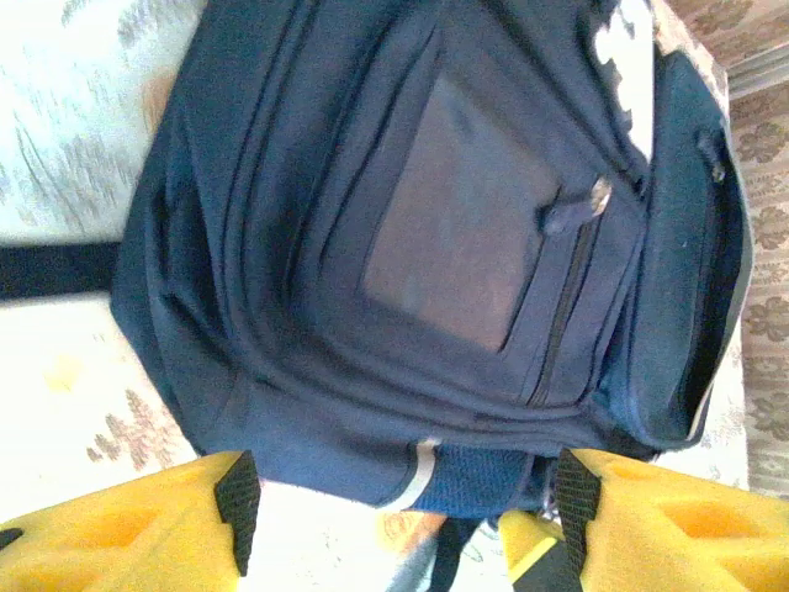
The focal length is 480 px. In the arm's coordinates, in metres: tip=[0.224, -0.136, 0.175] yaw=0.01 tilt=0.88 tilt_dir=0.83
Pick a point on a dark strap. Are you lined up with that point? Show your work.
Dark strap: pixel (47, 270)
Going straight down, the gripper lands at: (237, 429)
Error right in the picture ≈ -0.055 m
Error up in the picture ≈ 0.061 m
Picture right, in the arm's axes = (cos(yaw), sin(yaw)) = (cos(0.01), sin(0.01)) = (1.000, 0.010)
Picture up, in the arm's axes = (-sin(yaw), cos(yaw)) = (-0.010, 1.000)
Move = error right × picture right + error up × picture up = -0.055 × (1.000, 0.010) + 0.061 × (-0.010, 1.000) = (-0.056, 0.060) m
Target = tip + move = (0.224, -0.136) + (-0.056, 0.060) = (0.168, -0.076) m
Distance to move = √((-0.056)² + 0.060²) = 0.082 m
Lined up (within 0.02 m)? 0.082 ≥ 0.02, so no
